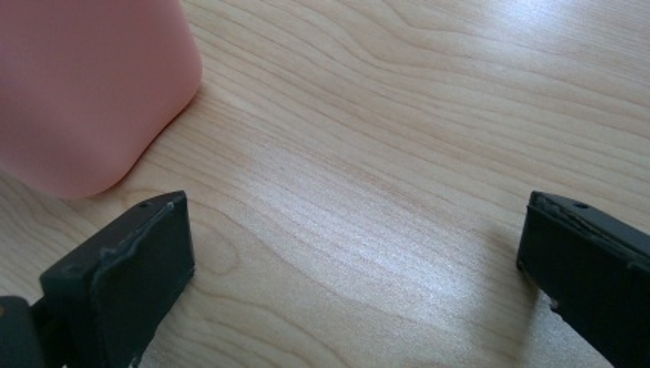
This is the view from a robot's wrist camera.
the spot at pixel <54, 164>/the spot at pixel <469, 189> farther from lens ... the spot at pixel <469, 189>
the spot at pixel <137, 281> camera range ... 6.3 cm
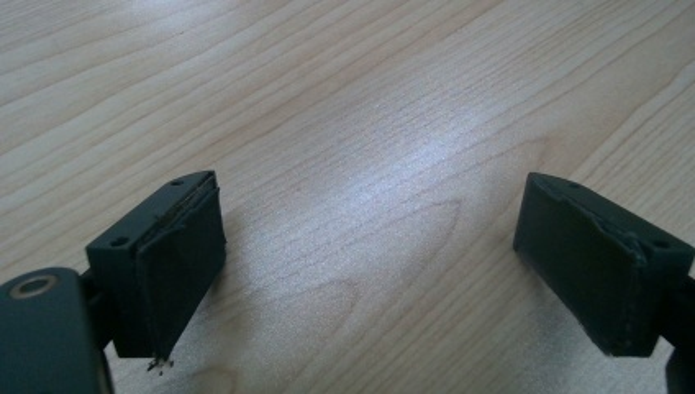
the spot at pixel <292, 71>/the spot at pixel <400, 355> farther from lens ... the spot at pixel <292, 71>
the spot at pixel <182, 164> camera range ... 11.4 cm
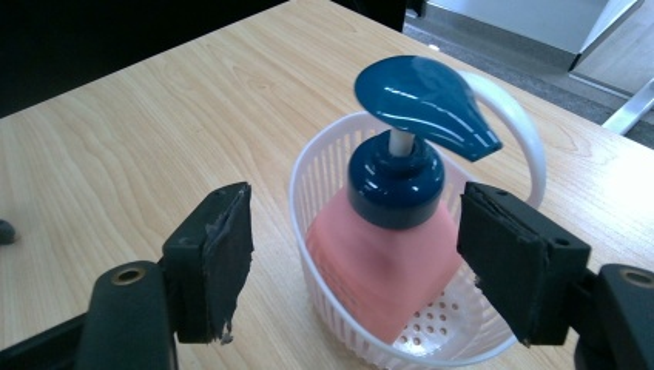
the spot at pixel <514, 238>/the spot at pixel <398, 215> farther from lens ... the spot at pixel <398, 215>
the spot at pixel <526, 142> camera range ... 13.1 cm
